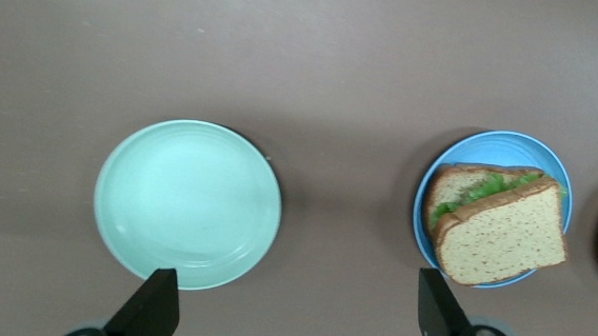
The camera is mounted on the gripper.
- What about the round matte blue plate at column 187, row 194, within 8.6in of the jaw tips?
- No
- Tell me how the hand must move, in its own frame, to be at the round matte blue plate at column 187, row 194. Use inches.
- 5.9in to the left, 1.9in down and 11.9in forward
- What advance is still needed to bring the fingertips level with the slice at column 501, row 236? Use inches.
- Approx. 10.9in
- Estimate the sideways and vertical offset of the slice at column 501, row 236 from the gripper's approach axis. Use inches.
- 8.0in to the right and 3.5in down
